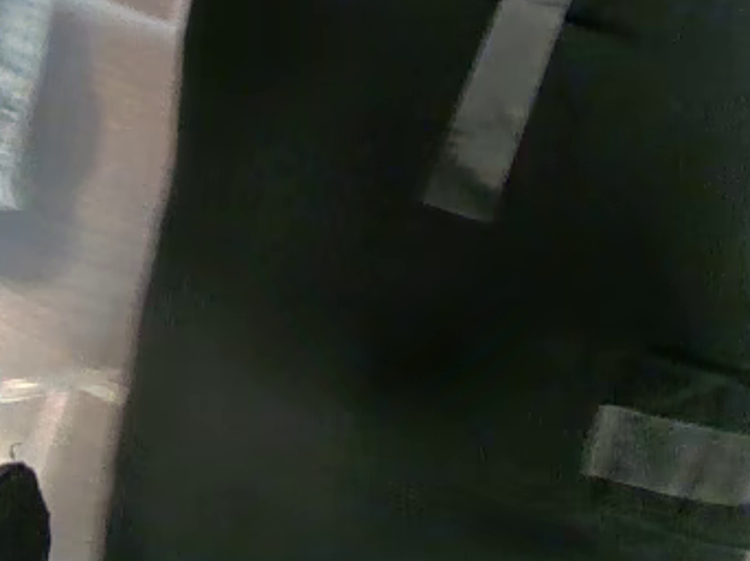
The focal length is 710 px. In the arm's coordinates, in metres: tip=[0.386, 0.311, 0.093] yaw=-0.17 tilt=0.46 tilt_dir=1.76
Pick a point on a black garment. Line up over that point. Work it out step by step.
Black garment: at (391, 345)
Where the gripper would land: (412, 442)
Offset right in the image: about -0.004 m
Offset up in the image: about 0.017 m
Image right, in the arm's axes = (cos(yaw), sin(yaw)) = (cos(-0.17), sin(-0.17)) = (0.986, -0.169)
Image up, in the arm's axes = (-sin(yaw), cos(yaw)) = (0.169, 0.986)
Move = offset right * image right + offset up * image up = -0.004 * (0.986, -0.169) + 0.017 * (0.169, 0.986) = (-0.001, 0.017) m
Target = tip + move = (0.386, 0.311) + (-0.001, 0.017) = (0.385, 0.328) m
Length of the move = sqrt((-0.001)^2 + 0.017^2) = 0.017 m
Lined up before moving (within 0.02 m)? 0.017 < 0.02, so yes
